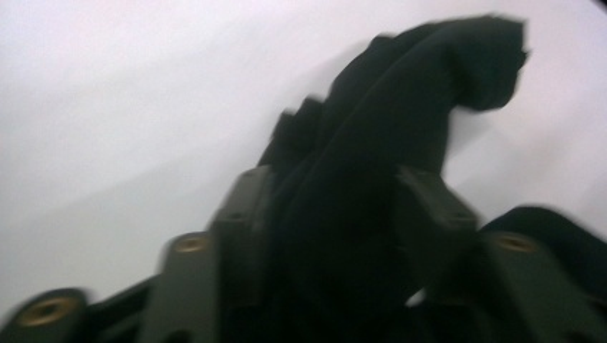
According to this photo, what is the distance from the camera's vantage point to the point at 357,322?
101 mm

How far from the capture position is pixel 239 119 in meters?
0.178

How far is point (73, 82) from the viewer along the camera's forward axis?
0.162 meters

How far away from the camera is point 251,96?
0.187m

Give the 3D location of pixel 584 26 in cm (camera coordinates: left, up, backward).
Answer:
(-29.9, 15.5, -33.0)

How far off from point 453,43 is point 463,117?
9.4 cm

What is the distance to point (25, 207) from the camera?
0.133 metres

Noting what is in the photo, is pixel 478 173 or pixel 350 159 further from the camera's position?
pixel 478 173

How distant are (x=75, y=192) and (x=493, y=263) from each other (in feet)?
0.534

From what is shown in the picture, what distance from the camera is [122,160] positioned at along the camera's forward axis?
0.498ft

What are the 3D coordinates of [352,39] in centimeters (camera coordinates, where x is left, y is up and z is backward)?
(-3.7, 9.9, -23.1)

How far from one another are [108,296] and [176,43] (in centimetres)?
14.4

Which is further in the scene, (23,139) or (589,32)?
(589,32)

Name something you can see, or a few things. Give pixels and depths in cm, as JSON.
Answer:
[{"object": "black garment", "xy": [401, 122], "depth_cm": 11.8}]

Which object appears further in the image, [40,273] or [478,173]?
[478,173]

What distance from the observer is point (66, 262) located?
0.422ft

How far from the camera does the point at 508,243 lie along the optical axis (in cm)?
6.7

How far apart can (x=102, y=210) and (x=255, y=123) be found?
8.8 cm
